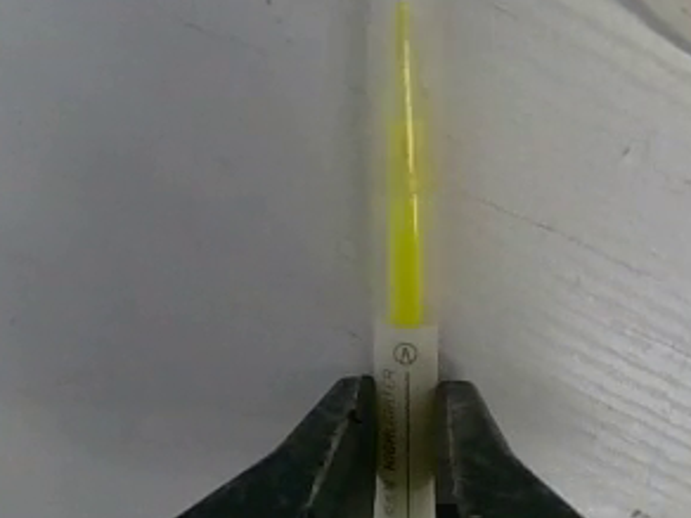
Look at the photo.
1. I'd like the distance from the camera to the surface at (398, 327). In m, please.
approximately 0.144 meters
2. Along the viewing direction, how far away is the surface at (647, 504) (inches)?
approximately 5.9 inches
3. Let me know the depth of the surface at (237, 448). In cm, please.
approximately 15.4 centimeters
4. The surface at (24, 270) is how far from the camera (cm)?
approximately 14.8 centimeters
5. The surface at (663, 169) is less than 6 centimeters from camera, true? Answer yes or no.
no
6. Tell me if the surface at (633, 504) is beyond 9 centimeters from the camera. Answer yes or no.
yes
